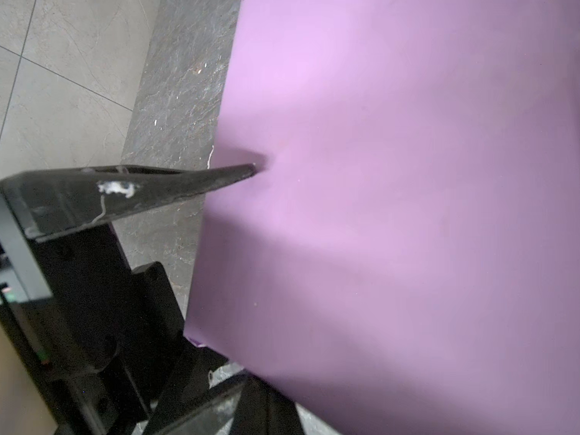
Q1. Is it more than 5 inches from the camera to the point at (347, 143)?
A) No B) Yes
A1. A

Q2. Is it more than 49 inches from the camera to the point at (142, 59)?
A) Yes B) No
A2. B

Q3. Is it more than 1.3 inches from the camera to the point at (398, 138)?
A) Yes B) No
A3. A

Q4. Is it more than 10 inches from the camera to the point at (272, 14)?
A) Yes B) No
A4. B

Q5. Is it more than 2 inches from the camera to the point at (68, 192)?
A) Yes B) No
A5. A

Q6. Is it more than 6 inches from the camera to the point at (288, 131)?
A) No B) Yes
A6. A

